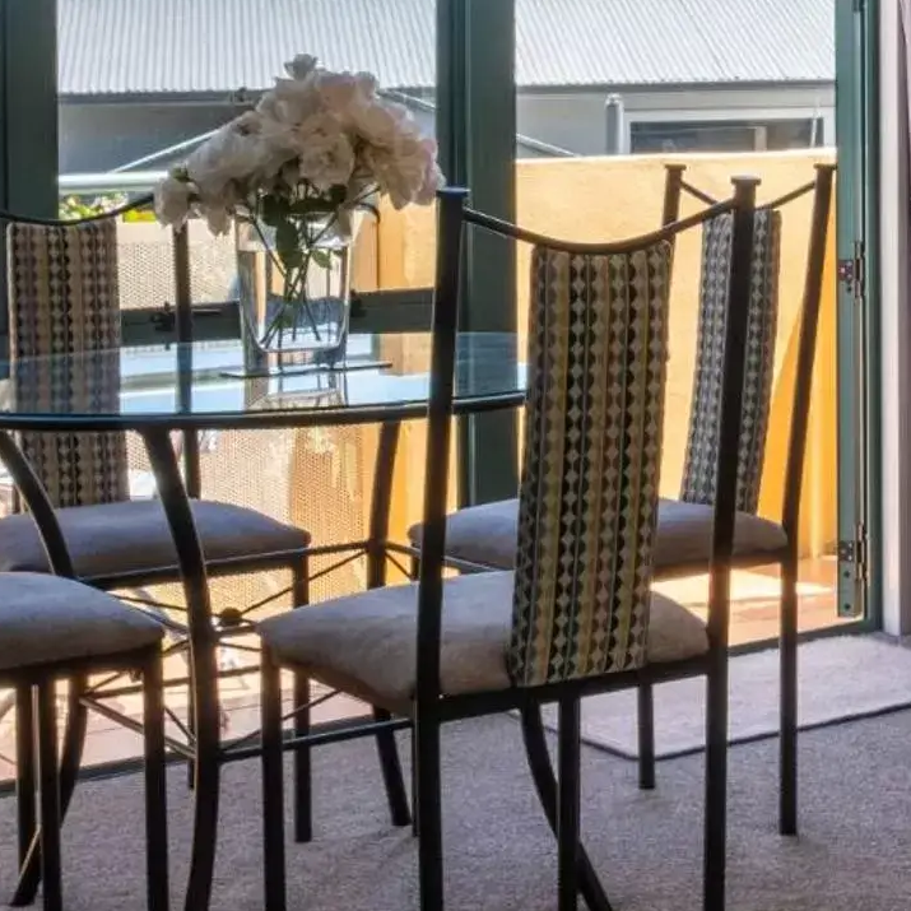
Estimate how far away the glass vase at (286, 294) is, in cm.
334.8
